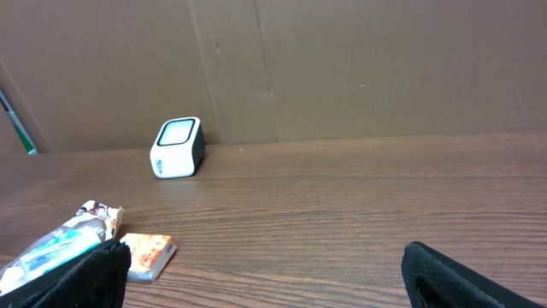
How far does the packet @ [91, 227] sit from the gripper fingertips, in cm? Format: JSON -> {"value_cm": 38.0}
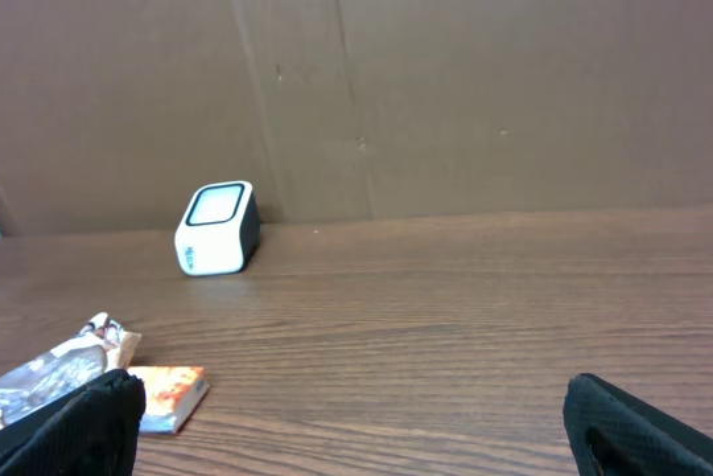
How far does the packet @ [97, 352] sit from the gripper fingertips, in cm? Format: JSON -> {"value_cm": 39.2}
